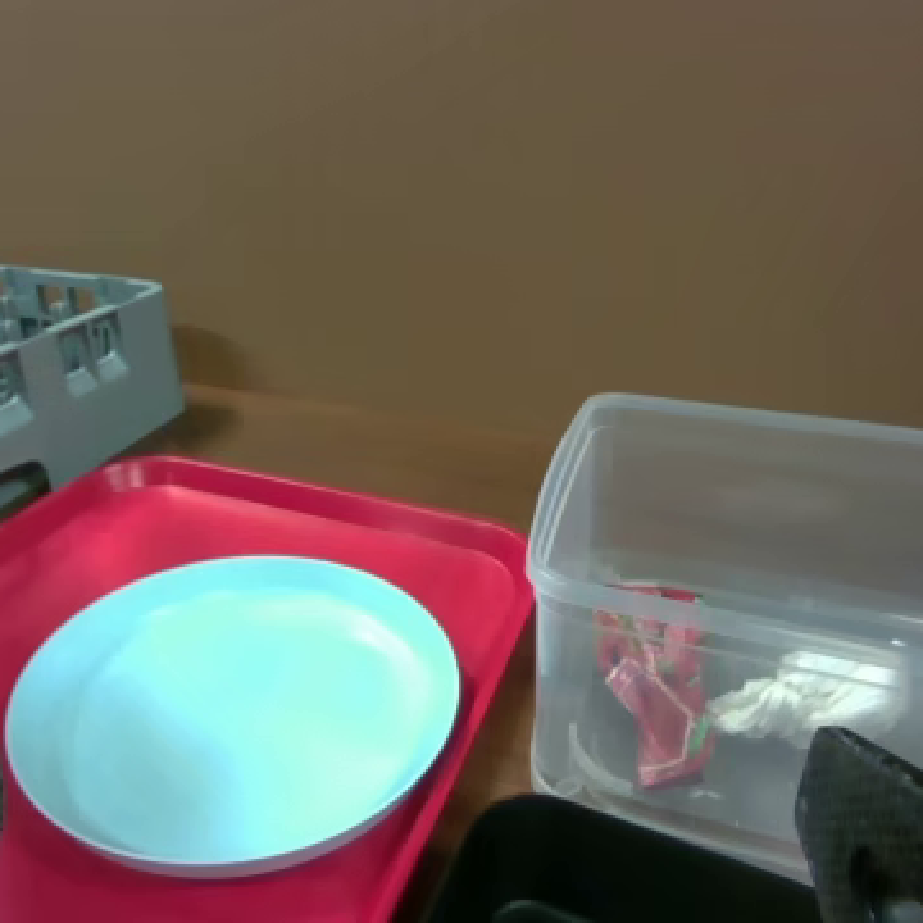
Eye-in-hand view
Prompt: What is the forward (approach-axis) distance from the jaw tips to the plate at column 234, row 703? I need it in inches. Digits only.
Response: 8.3

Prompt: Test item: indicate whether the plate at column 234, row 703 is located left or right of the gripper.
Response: left

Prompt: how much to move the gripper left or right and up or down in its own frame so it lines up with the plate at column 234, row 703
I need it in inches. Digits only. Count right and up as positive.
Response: [-2.9, -6.9]

